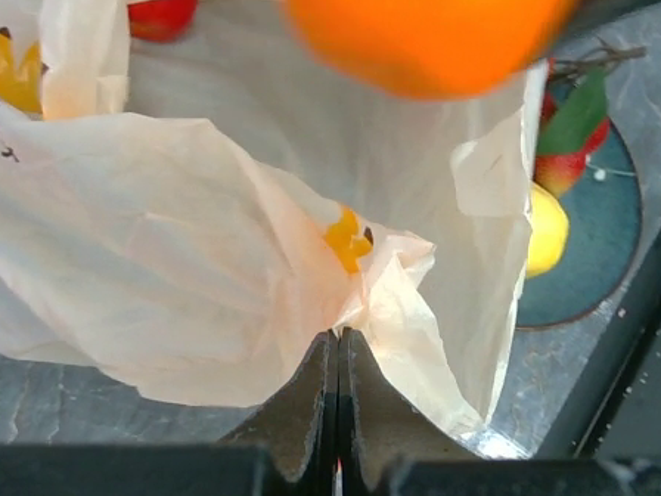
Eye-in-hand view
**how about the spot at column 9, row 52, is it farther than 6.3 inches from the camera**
yes

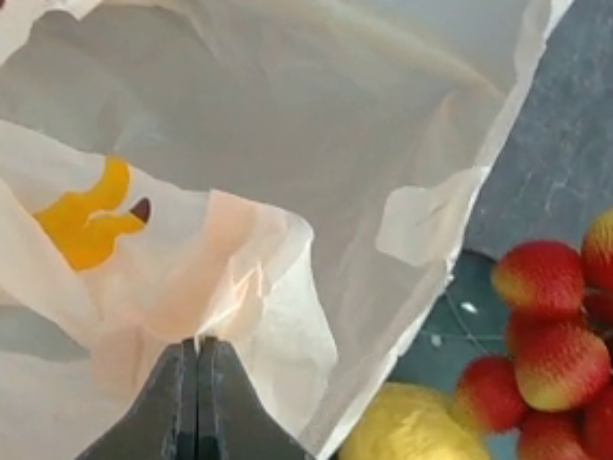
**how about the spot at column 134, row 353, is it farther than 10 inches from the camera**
no

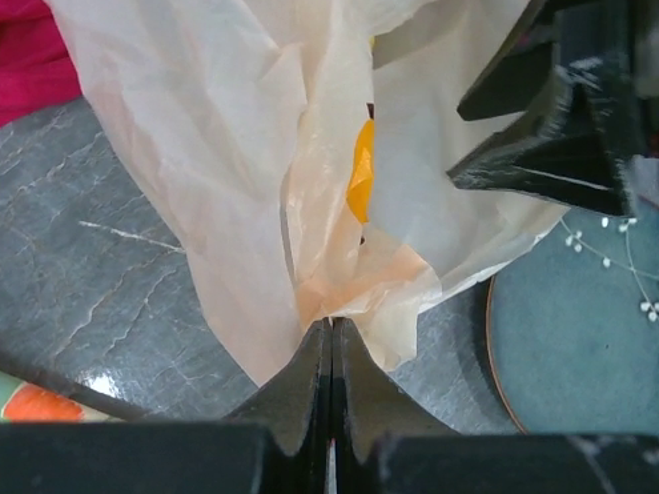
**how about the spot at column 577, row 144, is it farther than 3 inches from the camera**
yes

